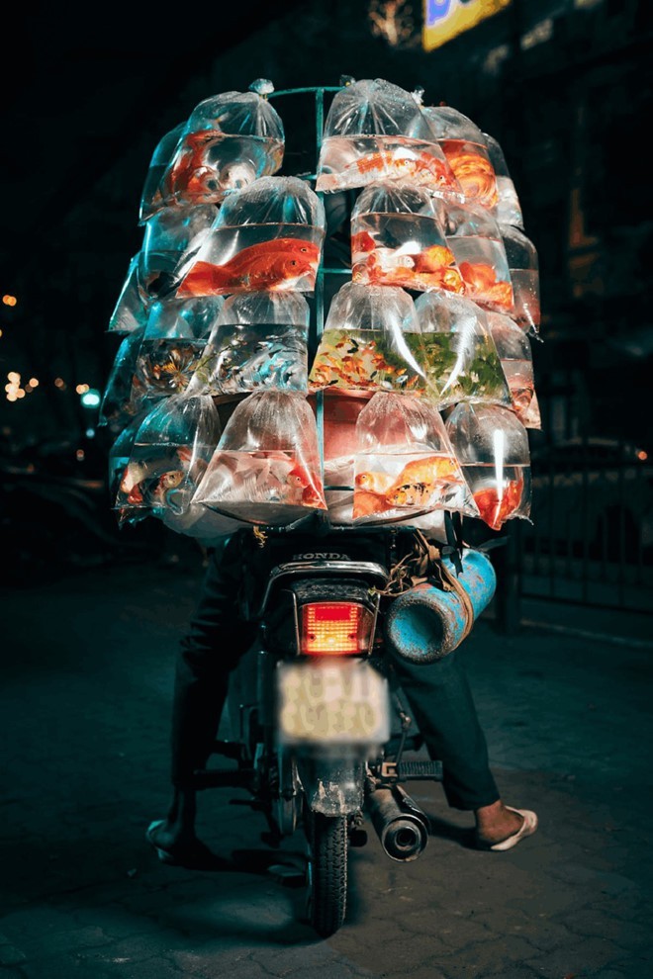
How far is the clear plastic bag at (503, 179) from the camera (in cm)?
388.1
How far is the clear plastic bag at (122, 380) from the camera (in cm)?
383.0
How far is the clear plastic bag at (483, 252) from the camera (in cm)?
344.3
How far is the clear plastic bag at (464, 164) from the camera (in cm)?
356.4
